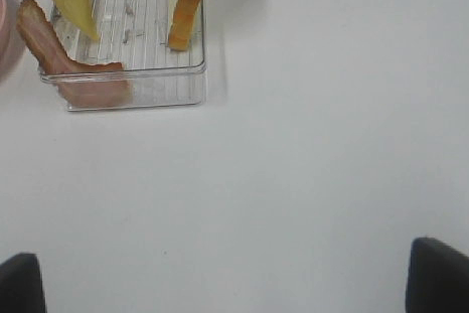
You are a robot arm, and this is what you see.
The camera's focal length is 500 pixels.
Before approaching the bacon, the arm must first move 13.4 cm to the left and 2.0 cm up.
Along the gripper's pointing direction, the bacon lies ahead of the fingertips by 29.7 cm.
